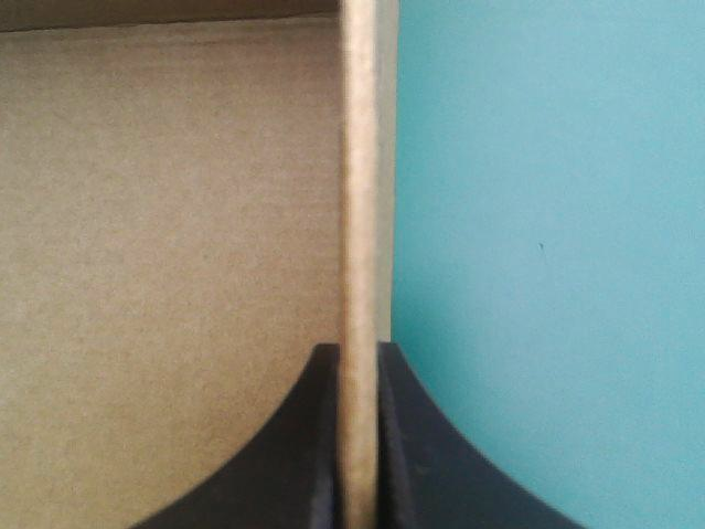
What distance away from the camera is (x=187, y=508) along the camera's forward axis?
6.3 cm

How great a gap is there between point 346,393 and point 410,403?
0.036 ft

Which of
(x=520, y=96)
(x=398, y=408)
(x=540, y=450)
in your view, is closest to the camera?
(x=398, y=408)

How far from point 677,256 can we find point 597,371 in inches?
3.09

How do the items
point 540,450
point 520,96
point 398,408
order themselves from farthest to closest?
point 520,96, point 540,450, point 398,408

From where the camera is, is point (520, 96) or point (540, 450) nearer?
point (540, 450)

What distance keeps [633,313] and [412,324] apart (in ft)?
0.387

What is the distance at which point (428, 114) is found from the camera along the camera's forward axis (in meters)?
0.357

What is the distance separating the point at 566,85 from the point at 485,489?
331 mm

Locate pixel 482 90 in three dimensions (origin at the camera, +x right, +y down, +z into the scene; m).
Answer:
(0.085, -0.115, 0.355)

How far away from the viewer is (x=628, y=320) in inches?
11.63

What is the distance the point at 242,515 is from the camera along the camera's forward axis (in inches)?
2.43

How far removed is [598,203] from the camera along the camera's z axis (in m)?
0.318

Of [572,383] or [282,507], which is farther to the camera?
[572,383]

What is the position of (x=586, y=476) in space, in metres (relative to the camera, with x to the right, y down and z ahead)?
(0.115, 0.104, 0.277)

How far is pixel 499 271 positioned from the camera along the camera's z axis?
316 millimetres

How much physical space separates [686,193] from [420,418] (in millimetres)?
290

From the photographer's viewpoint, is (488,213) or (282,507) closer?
(282,507)

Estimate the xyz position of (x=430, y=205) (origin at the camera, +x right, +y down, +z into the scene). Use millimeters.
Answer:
(49, -36, 337)

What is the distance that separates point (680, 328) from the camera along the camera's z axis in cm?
28.9

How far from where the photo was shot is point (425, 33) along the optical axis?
376 mm

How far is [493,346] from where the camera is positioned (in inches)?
11.98

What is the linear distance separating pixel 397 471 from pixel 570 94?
1.072 ft
